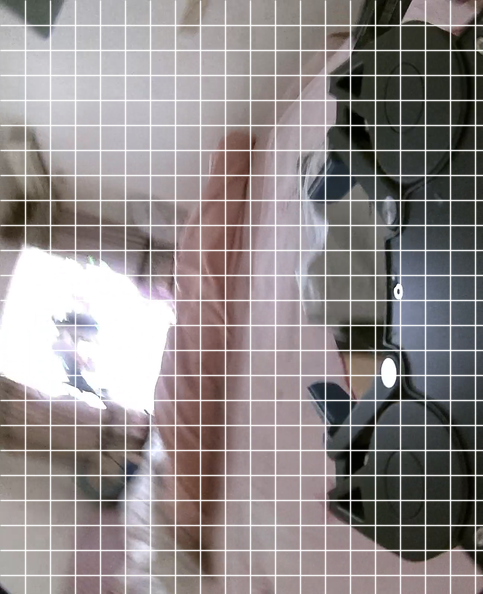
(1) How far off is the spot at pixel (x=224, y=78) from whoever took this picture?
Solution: 1.13 metres.
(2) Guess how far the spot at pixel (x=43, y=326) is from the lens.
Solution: 2.36 metres.
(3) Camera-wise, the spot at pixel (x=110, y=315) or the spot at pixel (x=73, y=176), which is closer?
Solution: The spot at pixel (x=73, y=176).
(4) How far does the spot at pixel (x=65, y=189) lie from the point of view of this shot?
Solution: 2.13 metres.
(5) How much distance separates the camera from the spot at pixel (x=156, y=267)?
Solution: 2.49 metres.
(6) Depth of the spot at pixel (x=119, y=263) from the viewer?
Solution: 2.38 metres.
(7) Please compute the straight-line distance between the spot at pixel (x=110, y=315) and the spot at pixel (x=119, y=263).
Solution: 0.71 metres.
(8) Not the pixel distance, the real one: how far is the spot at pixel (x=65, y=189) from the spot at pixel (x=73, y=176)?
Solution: 0.26 metres.
